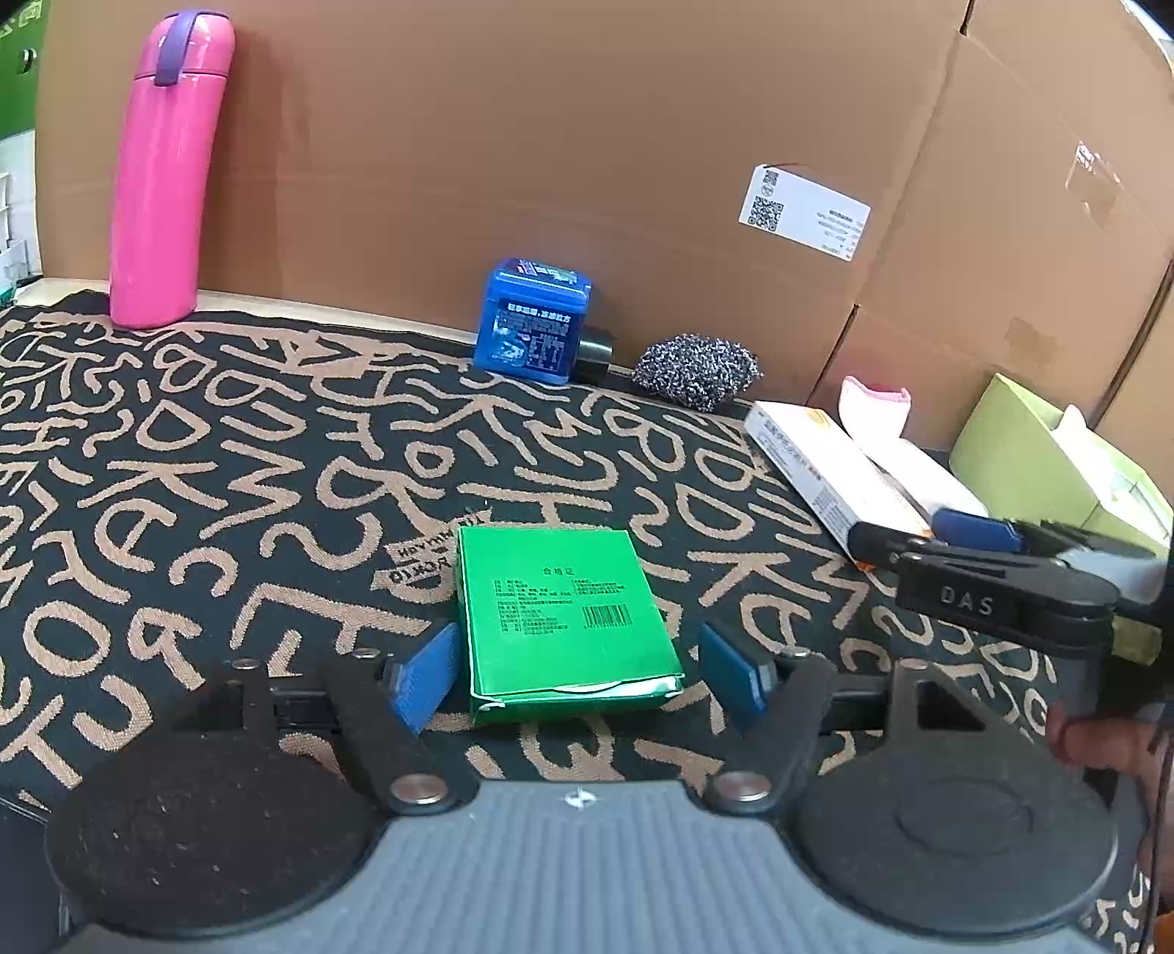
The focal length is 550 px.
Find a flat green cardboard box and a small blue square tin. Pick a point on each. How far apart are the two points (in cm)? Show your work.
Flat green cardboard box: at (560, 612), depth ≈ 15.3 cm
Small blue square tin: at (535, 319), depth ≈ 27.7 cm
Offset in the image plane ≈ 12.7 cm
Depth offset = 27.7 - 15.3 = 12.4 cm
Straight-line distance = sqrt(offset in the image plane^2 + depth offset^2) = sqrt(12.7^2 + 12.4^2) = 17.7 cm
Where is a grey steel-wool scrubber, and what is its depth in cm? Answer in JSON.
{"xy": [696, 370], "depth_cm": 31.1}
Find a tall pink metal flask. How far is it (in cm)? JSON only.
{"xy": [164, 175], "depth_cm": 20.2}
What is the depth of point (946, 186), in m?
0.251
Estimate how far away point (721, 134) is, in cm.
25.1
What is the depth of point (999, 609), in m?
0.140
